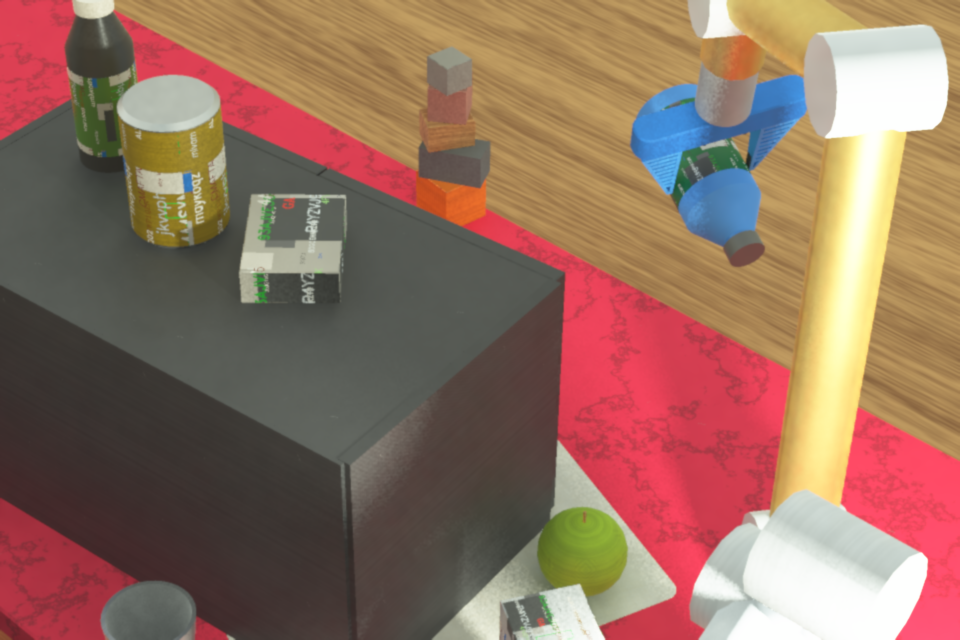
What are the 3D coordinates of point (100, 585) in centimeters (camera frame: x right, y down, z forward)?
(-29.5, 20.6, 150.3)

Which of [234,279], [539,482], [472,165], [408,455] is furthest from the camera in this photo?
[472,165]

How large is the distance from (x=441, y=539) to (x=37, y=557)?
0.342m

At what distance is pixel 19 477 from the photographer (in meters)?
1.539

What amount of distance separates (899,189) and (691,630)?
5.521ft

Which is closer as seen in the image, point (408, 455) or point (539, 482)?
point (408, 455)

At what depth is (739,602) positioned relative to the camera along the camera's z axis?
1.098 meters

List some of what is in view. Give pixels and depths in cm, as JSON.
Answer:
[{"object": "block", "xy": [445, 133], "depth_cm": 182.3}]

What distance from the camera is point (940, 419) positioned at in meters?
2.598

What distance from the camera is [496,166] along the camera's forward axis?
305.8 cm

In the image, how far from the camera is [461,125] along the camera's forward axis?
1.822m

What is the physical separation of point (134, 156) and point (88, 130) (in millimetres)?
118

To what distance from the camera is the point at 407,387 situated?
1.319m

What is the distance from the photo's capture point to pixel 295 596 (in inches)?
54.17

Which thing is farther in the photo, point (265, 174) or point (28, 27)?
point (28, 27)

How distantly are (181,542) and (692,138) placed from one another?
490mm

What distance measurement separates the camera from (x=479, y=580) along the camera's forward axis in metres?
1.493

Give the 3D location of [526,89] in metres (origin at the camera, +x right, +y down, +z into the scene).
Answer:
(0.078, -0.386, 3.239)
